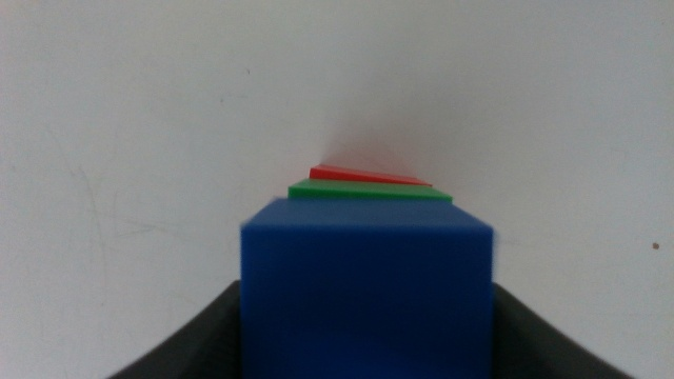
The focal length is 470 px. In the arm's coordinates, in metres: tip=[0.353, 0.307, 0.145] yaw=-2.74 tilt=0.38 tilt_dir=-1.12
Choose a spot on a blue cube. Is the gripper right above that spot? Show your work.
Blue cube: at (368, 284)
Going straight down, the gripper lands at: (359, 320)
Gap right in the picture ≈ 0.001 m
Gap up in the picture ≈ 0.013 m
Picture right, in the arm's axes = (cos(yaw), sin(yaw)) = (cos(-2.74), sin(-2.74)) = (-0.920, -0.391)
Picture up, in the arm's axes = (-sin(yaw), cos(yaw)) = (0.391, -0.920)
Move = gap right · picture right + gap up · picture up = 0.001 · (-0.920, -0.391) + 0.013 · (0.391, -0.920) = (0.004, -0.012) m
New position = tip + move = (0.353, 0.307) + (0.004, -0.012) = (0.357, 0.295) m
Distance to move = √(0.004² + (-0.012)²) = 0.013 m
Lined up (within 0.02 m)? 0.013 < 0.02, so yes
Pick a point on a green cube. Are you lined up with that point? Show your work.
Green cube: at (369, 192)
Going straight down, the gripper lands at: (359, 320)
Gap right in the picture ≈ 0.005 m
Gap up in the picture ≈ 0.034 m
Picture right, in the arm's axes = (cos(yaw), sin(yaw)) = (cos(-2.74), sin(-2.74)) = (-0.920, -0.391)
Picture up, in the arm's axes = (-sin(yaw), cos(yaw)) = (0.391, -0.920)
Move = gap right · picture right + gap up · picture up = 0.005 · (-0.920, -0.391) + 0.034 · (0.391, -0.920) = (0.009, -0.033) m
New position = tip + move = (0.353, 0.307) + (0.009, -0.033) = (0.362, 0.274) m
Distance to move = √(0.009² + (-0.033)²) = 0.034 m
Lined up (within 0.02 m)? 0.034 ≥ 0.02, so no
